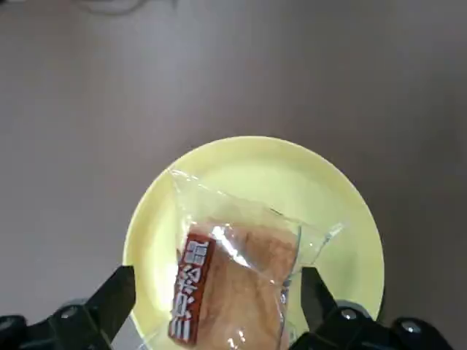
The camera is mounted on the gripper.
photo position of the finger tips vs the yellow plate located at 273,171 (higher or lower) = lower
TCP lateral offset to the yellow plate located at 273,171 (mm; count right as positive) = 37
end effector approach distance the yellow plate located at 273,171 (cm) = 7.6
